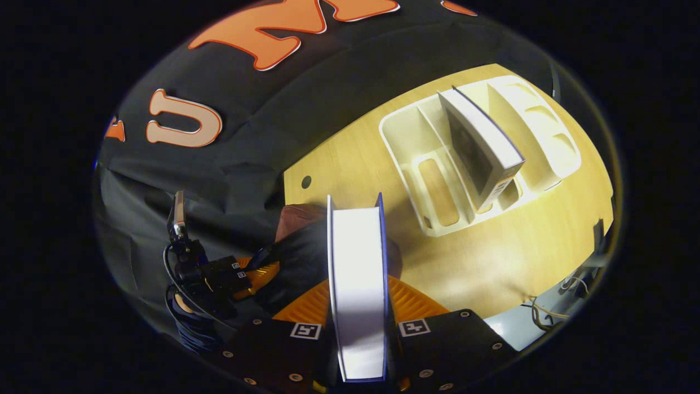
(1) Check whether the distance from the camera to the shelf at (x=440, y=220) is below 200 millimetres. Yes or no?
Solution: no
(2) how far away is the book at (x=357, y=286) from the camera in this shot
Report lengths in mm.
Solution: 104
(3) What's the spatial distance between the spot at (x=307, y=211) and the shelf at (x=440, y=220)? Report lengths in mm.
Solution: 339
